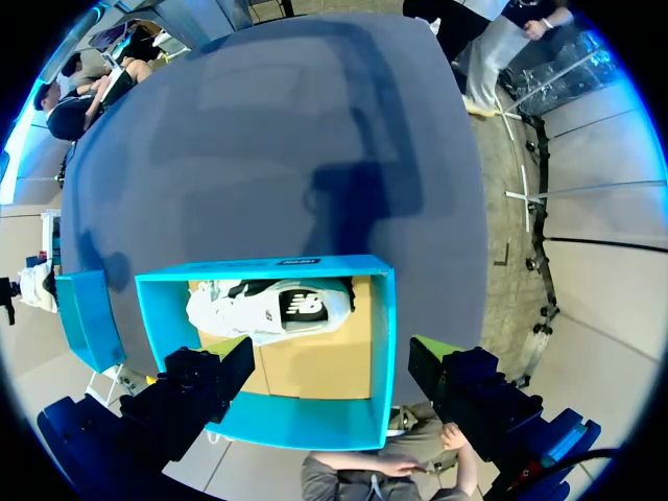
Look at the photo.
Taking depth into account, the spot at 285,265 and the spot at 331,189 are 16.0 centimeters apart.
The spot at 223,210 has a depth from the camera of 36.6 centimeters.
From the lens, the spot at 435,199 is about 34.8 centimeters away.
